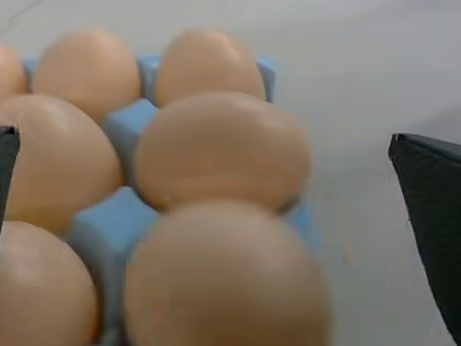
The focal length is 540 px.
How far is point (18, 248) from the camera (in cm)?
11.5
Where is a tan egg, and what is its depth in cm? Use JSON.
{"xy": [228, 323], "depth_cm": 10.0}
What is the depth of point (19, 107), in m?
0.158
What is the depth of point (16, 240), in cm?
11.7
